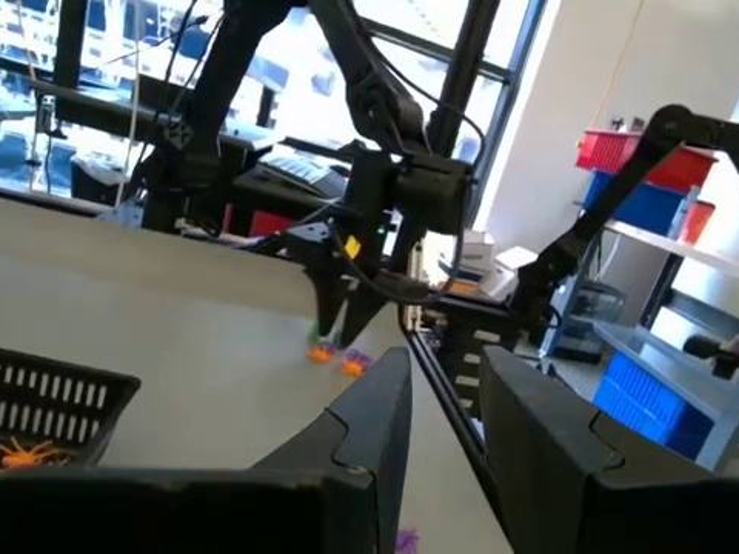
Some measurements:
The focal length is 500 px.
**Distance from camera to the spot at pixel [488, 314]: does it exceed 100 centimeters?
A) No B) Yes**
A

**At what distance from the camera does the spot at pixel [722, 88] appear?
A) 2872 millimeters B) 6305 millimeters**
A

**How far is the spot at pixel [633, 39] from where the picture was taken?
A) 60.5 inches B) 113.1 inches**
B

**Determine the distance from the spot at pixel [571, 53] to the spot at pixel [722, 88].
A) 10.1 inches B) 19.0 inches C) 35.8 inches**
C

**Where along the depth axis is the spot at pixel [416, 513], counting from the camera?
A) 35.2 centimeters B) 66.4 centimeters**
A

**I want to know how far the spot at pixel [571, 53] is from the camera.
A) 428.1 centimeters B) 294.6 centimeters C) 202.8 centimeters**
B

